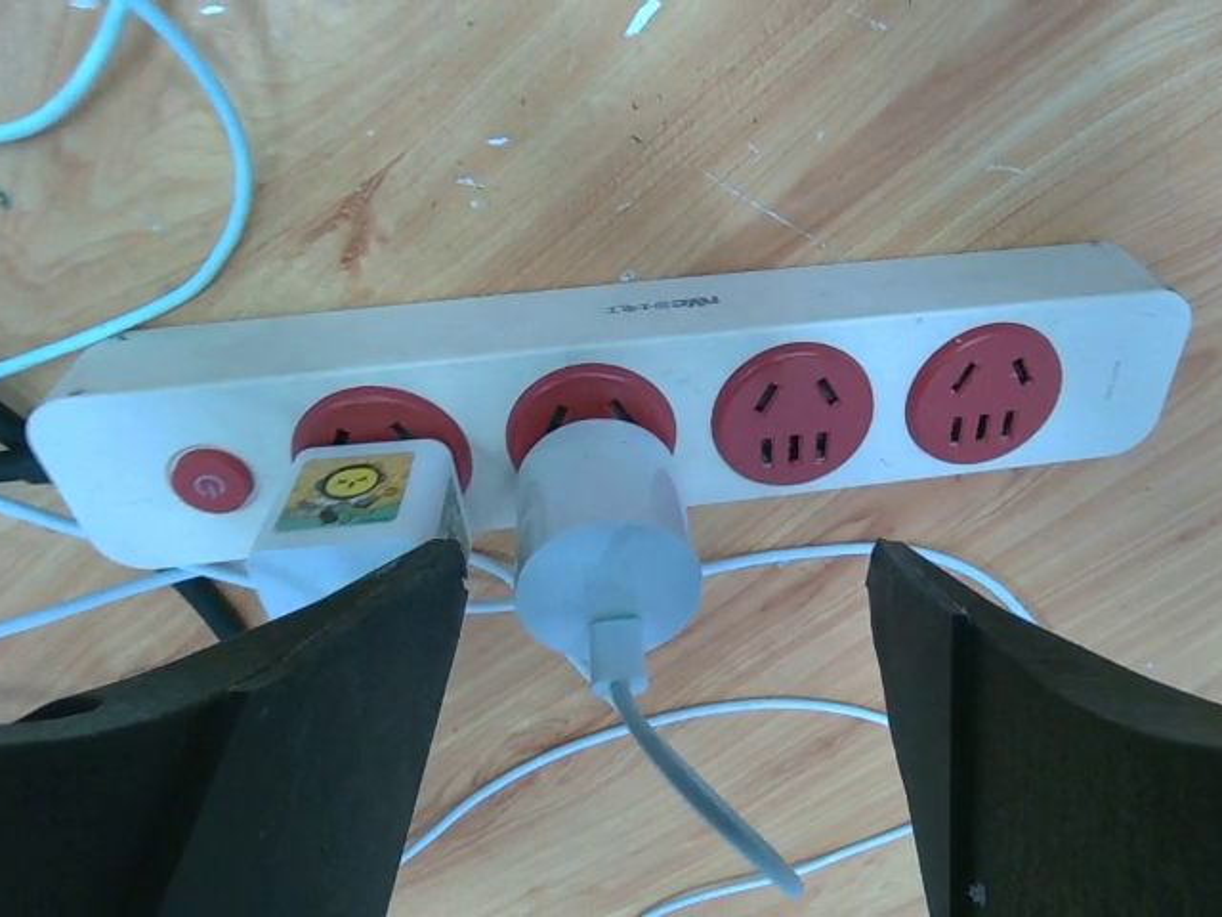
(1) How wide is the yellow sticker seen at column 346, row 488, for grasping purposes (m)? Answer in JSON.
Solution: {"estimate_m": 0.022}
(2) How much distance separates the camera from the red switch (m)? Answer in JSON.
Solution: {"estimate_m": 0.170}
(3) Taking depth into account, what's the distance between the red switch seen at column 210, row 476 and the white power strip seen at column 205, row 390 (m)? Answer in JSON.
Solution: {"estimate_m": 0.020}
(4) For this image, determine the depth of the white power strip. Give it in m. Answer in JSON.
Solution: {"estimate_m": 0.160}
(5) The yellow sticker seen at column 346, row 488 — depth (m)? Answer in JSON.
Solution: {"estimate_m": 0.156}
